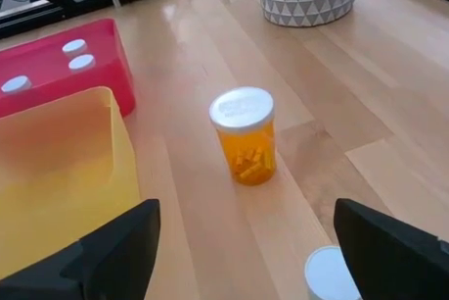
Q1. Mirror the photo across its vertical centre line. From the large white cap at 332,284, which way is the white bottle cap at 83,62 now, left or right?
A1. right

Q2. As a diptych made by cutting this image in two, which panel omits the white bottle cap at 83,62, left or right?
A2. right

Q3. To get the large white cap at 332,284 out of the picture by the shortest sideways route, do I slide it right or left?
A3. right

